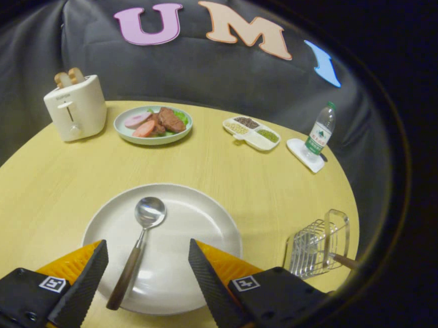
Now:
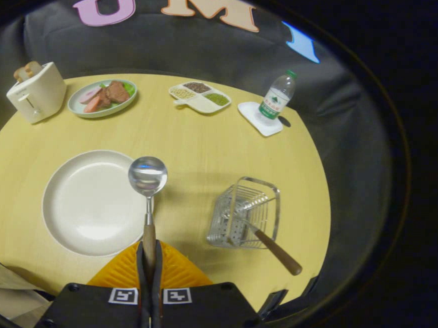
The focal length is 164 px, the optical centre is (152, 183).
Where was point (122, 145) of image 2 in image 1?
[185, 180]
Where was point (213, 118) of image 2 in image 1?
[269, 156]
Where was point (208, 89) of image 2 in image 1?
[257, 124]
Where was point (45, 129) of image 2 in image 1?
[84, 150]
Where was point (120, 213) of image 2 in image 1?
hidden
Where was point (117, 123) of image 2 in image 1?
[175, 154]
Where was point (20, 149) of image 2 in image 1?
[48, 167]
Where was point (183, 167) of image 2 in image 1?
[256, 206]
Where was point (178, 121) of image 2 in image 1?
[239, 157]
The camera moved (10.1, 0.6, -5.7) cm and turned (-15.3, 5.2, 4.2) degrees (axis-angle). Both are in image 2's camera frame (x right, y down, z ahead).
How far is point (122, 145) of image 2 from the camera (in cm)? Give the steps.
Match in image 1: (185, 180)
Lens distortion: too large to triangulate
Depth by eye ≈ 35.4 cm
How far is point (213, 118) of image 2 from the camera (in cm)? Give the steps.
Match in image 1: (269, 156)
Lens distortion: too large to triangulate
Depth by eye ≈ 38.9 cm
